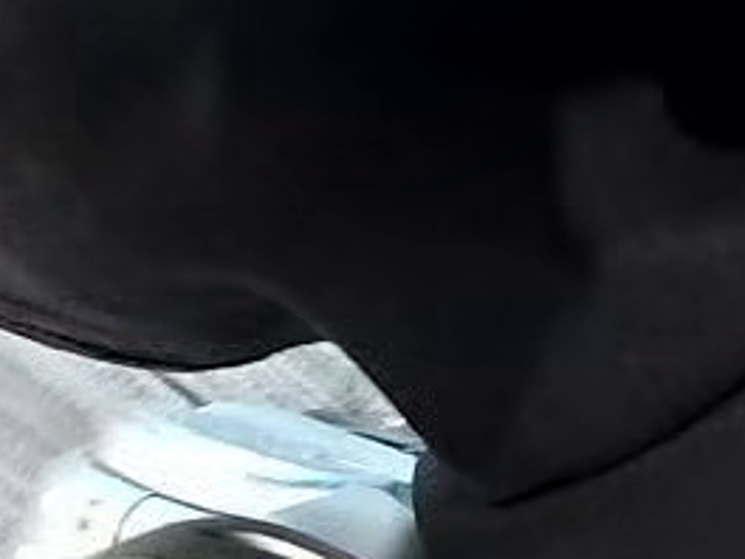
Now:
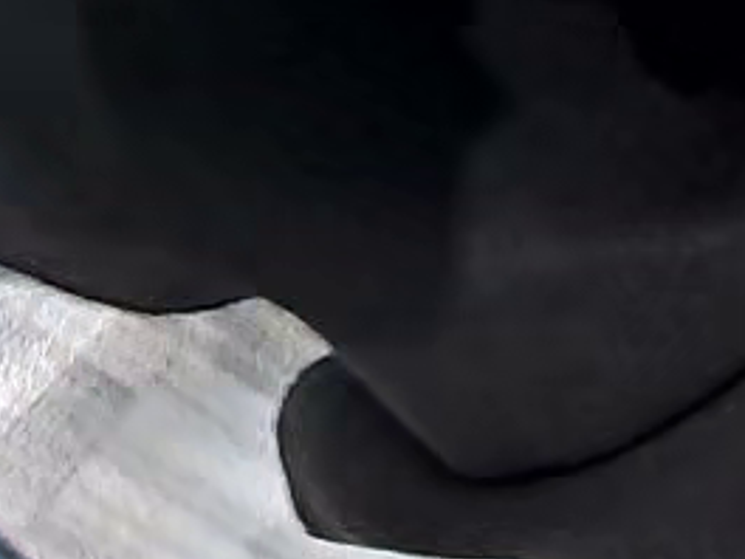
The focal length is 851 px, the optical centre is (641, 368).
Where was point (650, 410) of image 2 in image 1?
on the gripper
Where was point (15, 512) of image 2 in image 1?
out of view
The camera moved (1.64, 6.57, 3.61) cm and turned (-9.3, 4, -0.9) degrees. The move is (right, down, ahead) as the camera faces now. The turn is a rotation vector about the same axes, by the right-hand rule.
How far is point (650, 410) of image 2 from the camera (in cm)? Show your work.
Match in image 1: it moves with the camera, so can't triangulate
Estimated depth: about 8.1 cm
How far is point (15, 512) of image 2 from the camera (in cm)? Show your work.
Match in image 1: out of view, so can't triangulate
Estimated depth: about 56.9 cm
